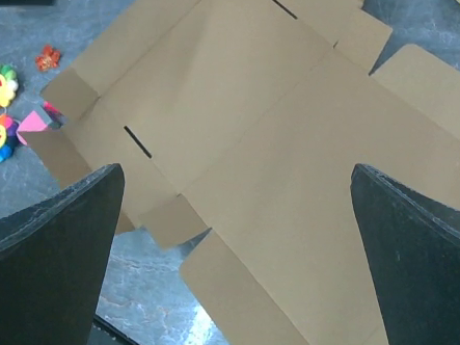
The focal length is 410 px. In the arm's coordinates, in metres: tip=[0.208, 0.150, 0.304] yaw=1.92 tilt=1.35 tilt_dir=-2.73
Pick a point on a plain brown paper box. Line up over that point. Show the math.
Plain brown paper box: pixel (230, 94)
Where the gripper would land: (320, 267)
Gap right in the picture ≈ -0.094 m
Gap up in the picture ≈ 0.213 m
Picture right, in the arm's axes = (cos(yaw), sin(yaw)) = (cos(1.92), sin(1.92)) = (-0.342, 0.940)
Picture up, in the arm's axes = (-sin(yaw), cos(yaw)) = (-0.940, -0.342)
Move = gap right × picture right + gap up × picture up = -0.094 × (-0.342, 0.940) + 0.213 × (-0.940, -0.342) = (-0.168, -0.161) m
Goal = tip + move = (0.208, 0.150) + (-0.168, -0.161) = (0.040, -0.011) m
Distance to move = √((-0.168)² + (-0.161)²) = 0.233 m
Lined up already (within 0.02 m)? 0.233 ≥ 0.02, so no
